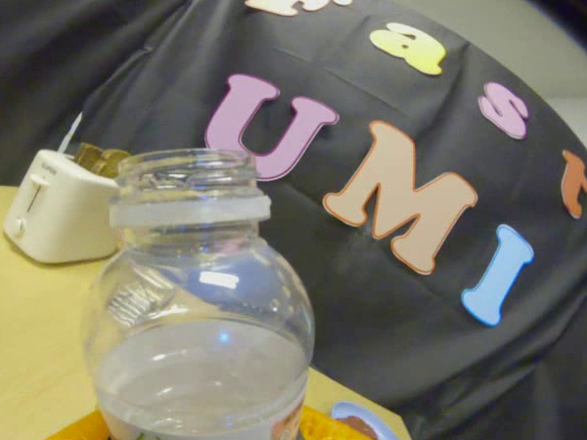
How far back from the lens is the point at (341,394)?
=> 541 mm
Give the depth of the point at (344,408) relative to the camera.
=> 454 mm
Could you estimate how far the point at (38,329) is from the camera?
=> 247 mm
